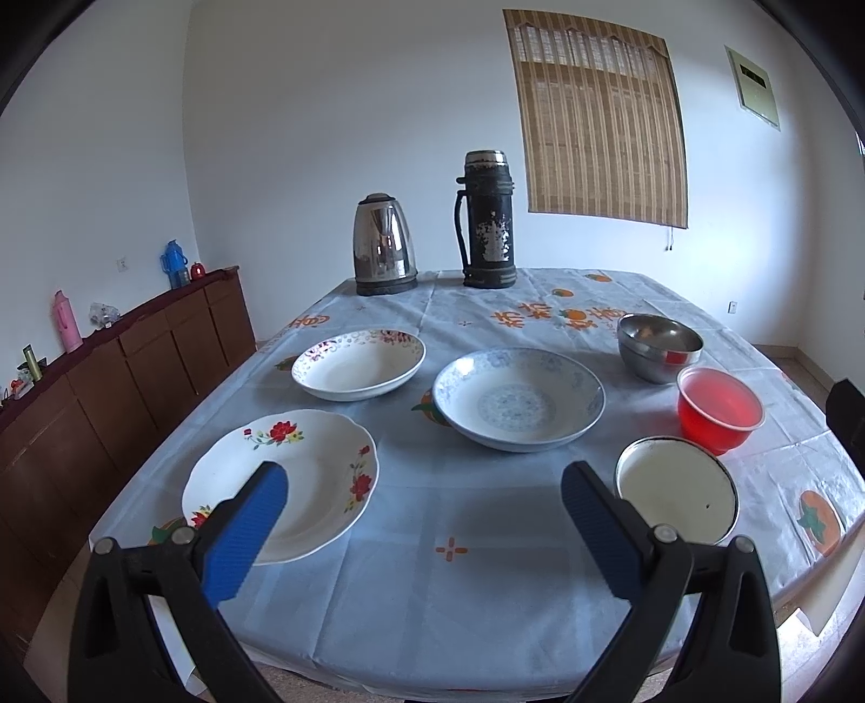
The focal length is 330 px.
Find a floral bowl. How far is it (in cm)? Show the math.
Position in the image: (361, 364)
Edge pixels: (292, 375), (425, 356)
Size in pixels = √((425 − 292)² + (375 − 356)²) = 134 px
True size ≈ 17.4 cm
Depth = focal length × true size ÷ size in pixels = 330 × 17.4 ÷ 134 = 42.9 cm
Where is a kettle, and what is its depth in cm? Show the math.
Position in the image: (385, 269)
Edge pixels: (353, 245), (410, 241)
Size in pixels = √((410 − 353)² + (245 − 241)²) = 57 px
True size ≈ 14.0 cm
Depth = focal length × true size ÷ size in pixels = 330 × 14.0 ÷ 57 = 81.1 cm
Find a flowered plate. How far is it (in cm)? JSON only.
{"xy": [325, 452], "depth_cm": 29.1}
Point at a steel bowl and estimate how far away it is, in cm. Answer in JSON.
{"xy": [650, 333], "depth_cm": 38.0}
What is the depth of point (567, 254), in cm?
186.5
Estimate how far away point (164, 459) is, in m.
0.295
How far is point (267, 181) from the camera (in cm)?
188.1
